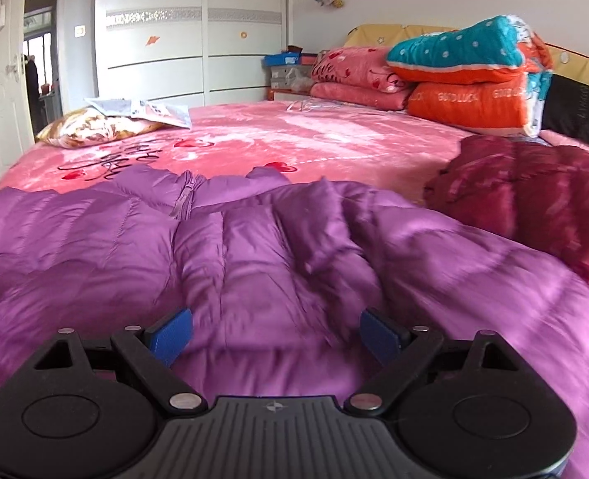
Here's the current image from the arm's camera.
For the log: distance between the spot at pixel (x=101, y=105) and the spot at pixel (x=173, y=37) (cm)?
156.5 centimetres
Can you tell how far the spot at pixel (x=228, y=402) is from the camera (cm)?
It's about 5.7 centimetres away.
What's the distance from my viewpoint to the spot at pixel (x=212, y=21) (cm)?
Estimated at 181.0 centimetres.
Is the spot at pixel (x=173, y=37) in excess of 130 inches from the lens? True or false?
False.
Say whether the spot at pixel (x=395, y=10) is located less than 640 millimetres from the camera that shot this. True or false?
False.
